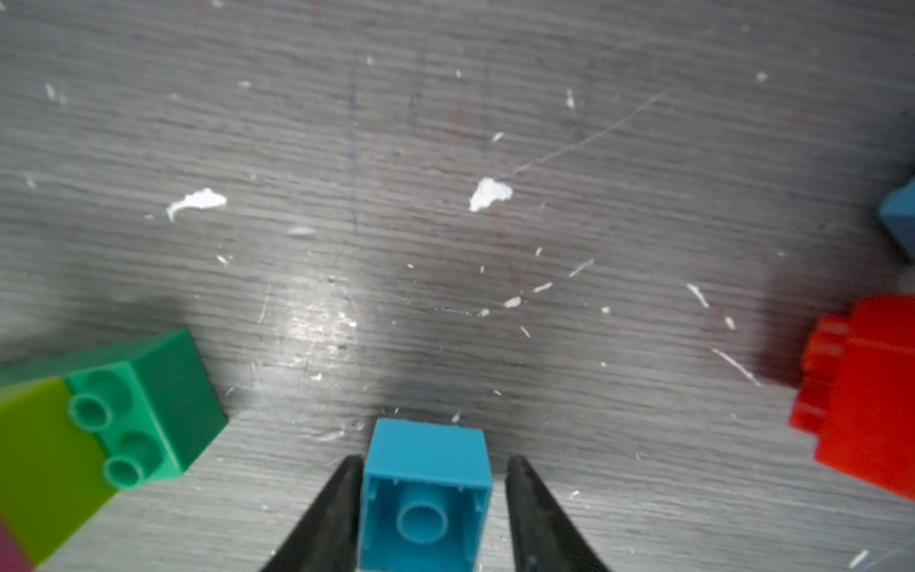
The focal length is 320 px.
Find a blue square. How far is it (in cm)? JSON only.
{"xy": [427, 475], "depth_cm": 7.9}
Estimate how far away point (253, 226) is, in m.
0.083
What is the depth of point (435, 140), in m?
0.078
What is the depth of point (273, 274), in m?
0.087
